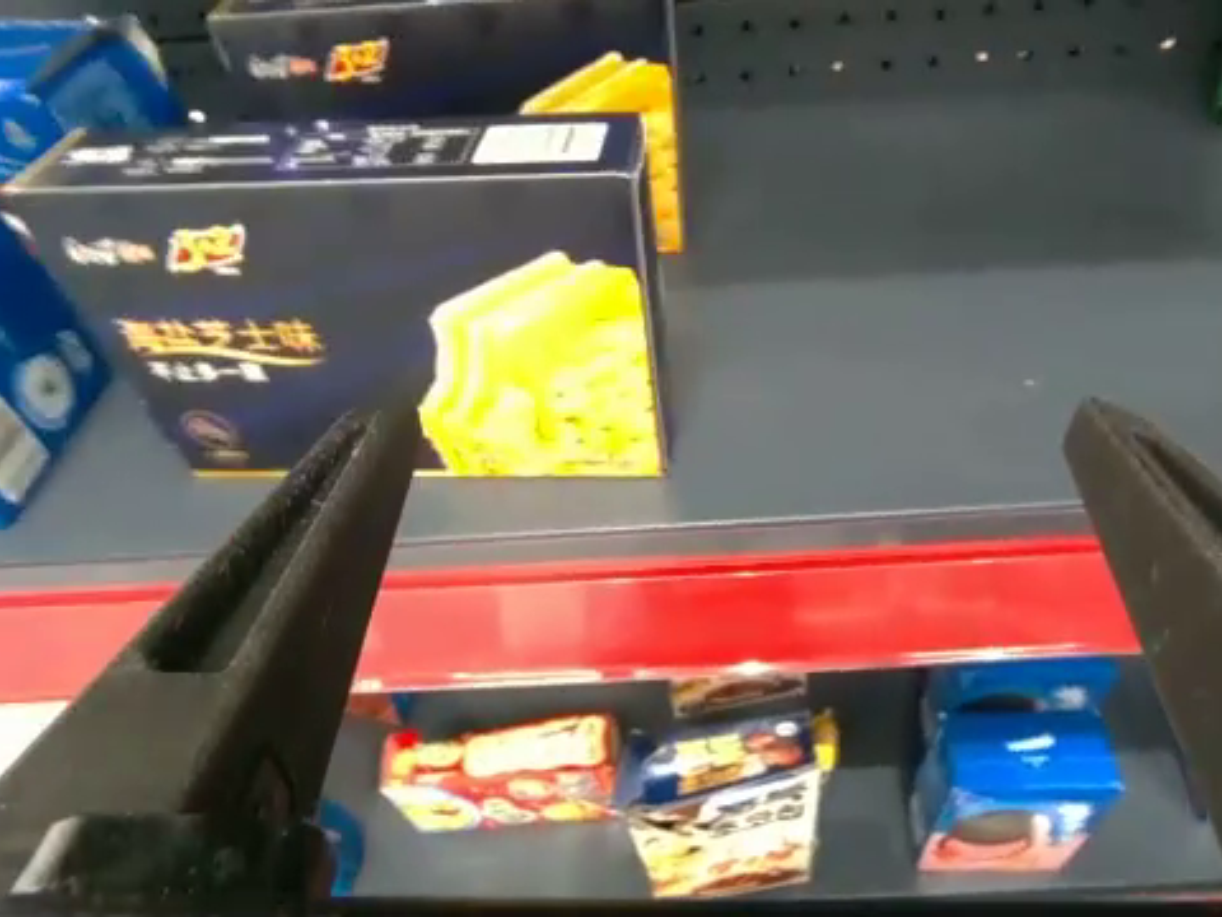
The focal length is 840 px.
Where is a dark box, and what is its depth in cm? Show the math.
Pixel: (301, 266)
Opposite edges: (75, 296), (658, 296)
Size in the image = 658 − 75 = 583 px
True size ≈ 15.8 cm
Distance = focal length × true size / size in the image = 840 × 15.8 / 583 = 22.8 cm
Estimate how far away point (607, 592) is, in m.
0.248
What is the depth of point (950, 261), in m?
0.337
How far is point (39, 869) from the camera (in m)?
0.060
